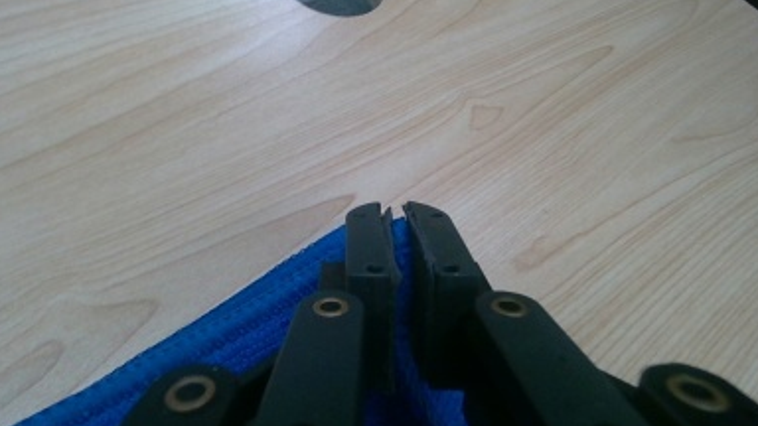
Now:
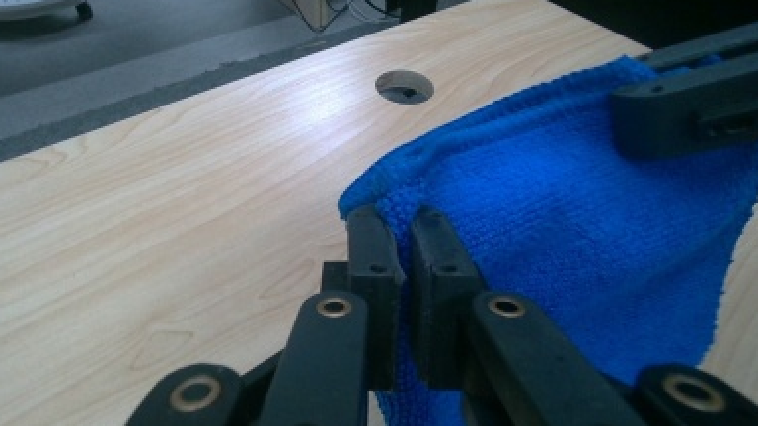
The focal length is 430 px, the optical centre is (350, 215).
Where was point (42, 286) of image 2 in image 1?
out of view
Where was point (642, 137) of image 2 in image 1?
moved
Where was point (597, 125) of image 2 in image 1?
moved
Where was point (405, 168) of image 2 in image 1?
moved
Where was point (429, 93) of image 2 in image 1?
[375, 0]
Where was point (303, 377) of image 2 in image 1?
on the gripper
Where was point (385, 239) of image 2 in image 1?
on the gripper
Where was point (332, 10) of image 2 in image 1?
out of view
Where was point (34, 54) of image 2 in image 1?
out of view
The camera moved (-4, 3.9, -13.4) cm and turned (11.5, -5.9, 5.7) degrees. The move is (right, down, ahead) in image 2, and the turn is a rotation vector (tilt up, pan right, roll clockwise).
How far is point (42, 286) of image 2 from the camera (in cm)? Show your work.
Same point in image 1: out of view, so can't triangulate
Estimated depth: about 22.8 cm
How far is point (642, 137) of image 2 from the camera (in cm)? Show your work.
Same point in image 1: it moved, so can't triangulate
Estimated depth: about 12.2 cm
